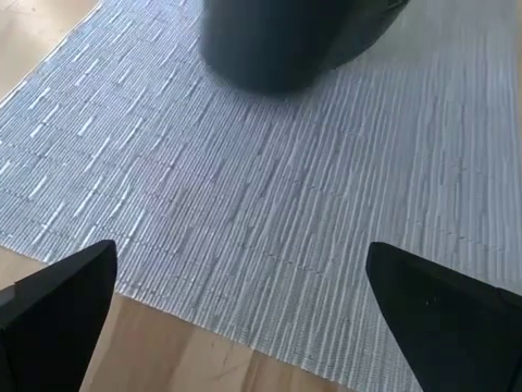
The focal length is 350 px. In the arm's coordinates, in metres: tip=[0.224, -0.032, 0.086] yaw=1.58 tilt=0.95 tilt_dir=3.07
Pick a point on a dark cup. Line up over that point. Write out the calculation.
Dark cup: at (275, 41)
Where the gripper would land: (219, 332)
Error right in the picture ≈ 0.029 m
Error up in the picture ≈ 0.160 m
Picture right, in the arm's axes = (cos(yaw), sin(yaw)) = (cos(1.58), sin(1.58)) = (-0.009, 1.000)
Picture up, in the arm's axes = (-sin(yaw), cos(yaw)) = (-1.000, -0.009)
Move = error right × picture right + error up × picture up = 0.029 × (-0.009, 1.000) + 0.160 × (-1.000, -0.009) = (-0.160, 0.028) m
Target = tip + move = (0.224, -0.032) + (-0.160, 0.028) = (0.064, -0.004) m
Distance to move = √((-0.160)² + 0.028²) = 0.162 m
Lined up before moving (within 0.02 m)? 0.162 ≥ 0.02, so no
